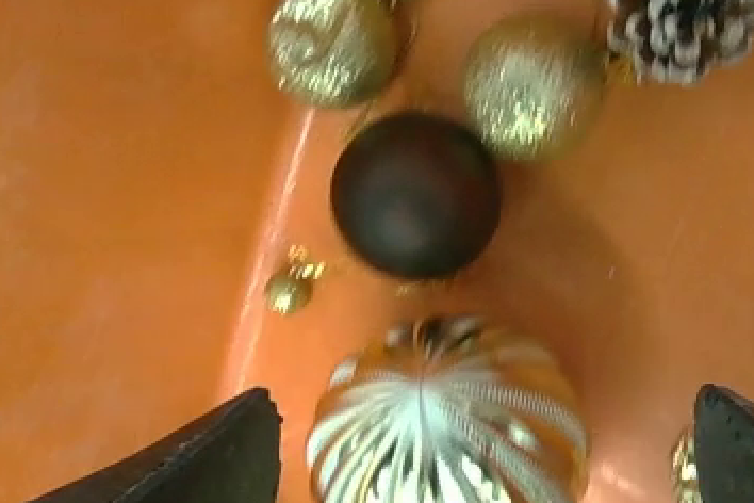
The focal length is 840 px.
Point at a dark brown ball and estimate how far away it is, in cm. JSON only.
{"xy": [416, 192], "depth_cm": 21.4}
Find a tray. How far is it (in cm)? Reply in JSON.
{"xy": [58, 105], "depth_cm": 20.2}
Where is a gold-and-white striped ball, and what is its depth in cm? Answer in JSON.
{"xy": [446, 452], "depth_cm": 19.6}
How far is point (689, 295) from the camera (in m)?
0.237
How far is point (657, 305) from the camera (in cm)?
24.1
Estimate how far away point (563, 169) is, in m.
0.241
